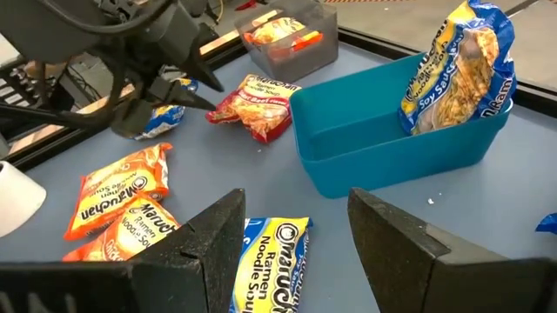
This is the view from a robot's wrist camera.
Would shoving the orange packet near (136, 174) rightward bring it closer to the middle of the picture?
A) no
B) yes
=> B)
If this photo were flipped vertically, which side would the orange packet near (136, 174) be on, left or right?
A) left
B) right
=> A)
